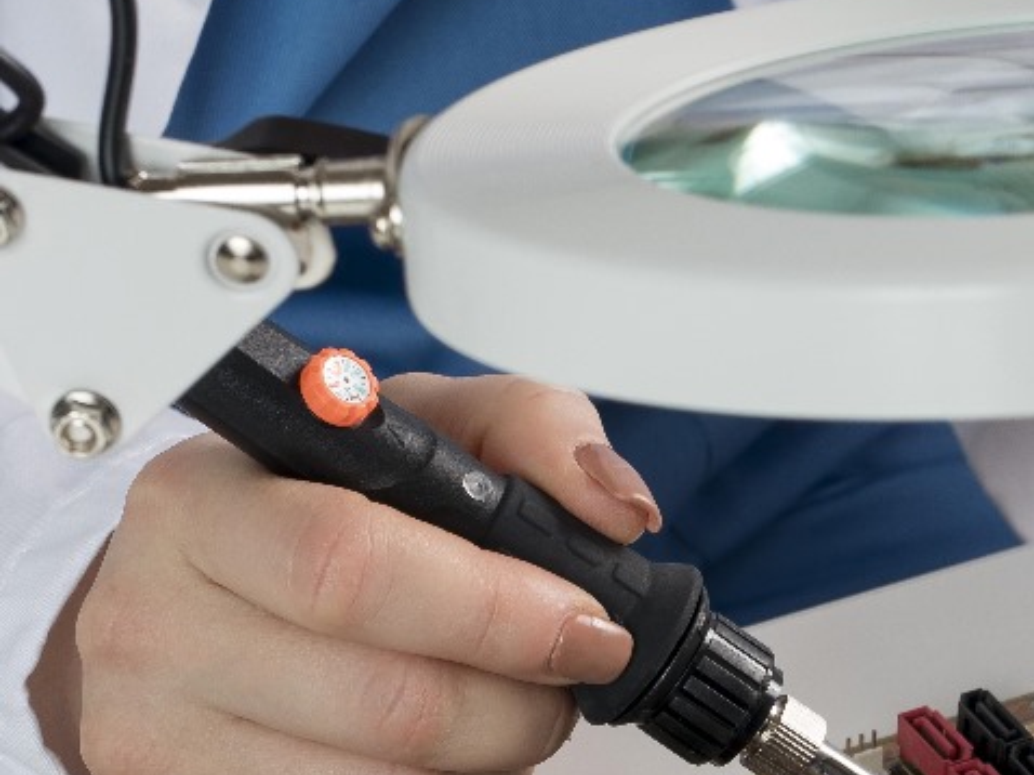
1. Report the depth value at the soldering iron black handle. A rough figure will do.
32 in
